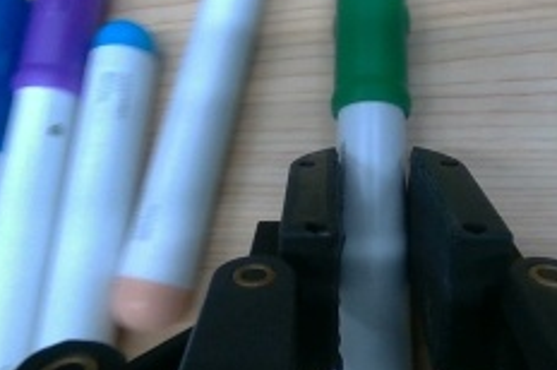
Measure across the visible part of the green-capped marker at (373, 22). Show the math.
Real size ≈ 1.4 cm
Edge pixels: (334, 22), (409, 22)
Apparent size = 409 − 334 = 75 px
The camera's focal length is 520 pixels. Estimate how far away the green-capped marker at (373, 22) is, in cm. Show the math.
Distance from the camera = focal length × real size / apparent size = 520 × 1.4 / 75 = 9.7 cm
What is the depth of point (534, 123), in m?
0.116
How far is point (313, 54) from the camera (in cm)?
13.0
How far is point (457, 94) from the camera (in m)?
0.121
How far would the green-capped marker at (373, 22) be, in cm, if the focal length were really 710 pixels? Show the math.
Distance from the camera = focal length × real size / apparent size = 710 × 1.4 / 75 = 13.3 cm
